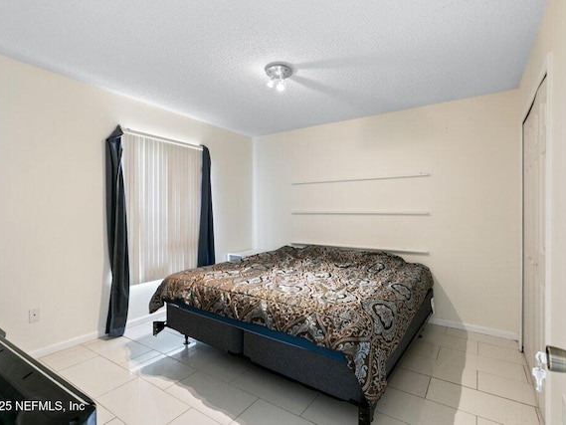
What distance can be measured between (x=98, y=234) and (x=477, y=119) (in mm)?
3995

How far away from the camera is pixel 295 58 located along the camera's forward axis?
220cm

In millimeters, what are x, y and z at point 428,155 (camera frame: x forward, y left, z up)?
(3109, -1644, 641)

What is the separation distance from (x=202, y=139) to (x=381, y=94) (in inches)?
90.5

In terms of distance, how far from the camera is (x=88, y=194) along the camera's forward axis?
272cm

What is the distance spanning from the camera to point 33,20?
1.82 metres

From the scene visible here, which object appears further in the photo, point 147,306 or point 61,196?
point 147,306

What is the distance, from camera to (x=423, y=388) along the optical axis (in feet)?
6.40

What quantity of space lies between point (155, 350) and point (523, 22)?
145 inches

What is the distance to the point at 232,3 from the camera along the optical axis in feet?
5.38

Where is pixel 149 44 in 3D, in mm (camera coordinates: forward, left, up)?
(2049, 956, 1212)

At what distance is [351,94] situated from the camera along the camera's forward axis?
9.36 feet

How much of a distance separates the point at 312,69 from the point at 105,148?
2.13 meters

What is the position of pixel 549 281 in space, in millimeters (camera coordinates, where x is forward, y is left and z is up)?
(1420, -1396, -359)

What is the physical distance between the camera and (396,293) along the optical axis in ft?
6.97

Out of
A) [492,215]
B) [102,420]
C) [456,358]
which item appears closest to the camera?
[102,420]

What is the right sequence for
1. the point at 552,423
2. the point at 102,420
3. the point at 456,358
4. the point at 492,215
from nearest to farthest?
1. the point at 552,423
2. the point at 102,420
3. the point at 456,358
4. the point at 492,215

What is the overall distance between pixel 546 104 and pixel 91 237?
3.64 metres

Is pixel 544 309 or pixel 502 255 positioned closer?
pixel 544 309

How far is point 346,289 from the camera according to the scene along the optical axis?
86.8 inches

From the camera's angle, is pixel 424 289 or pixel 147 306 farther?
pixel 147 306

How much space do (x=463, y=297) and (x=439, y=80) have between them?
2.19m

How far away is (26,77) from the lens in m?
2.35
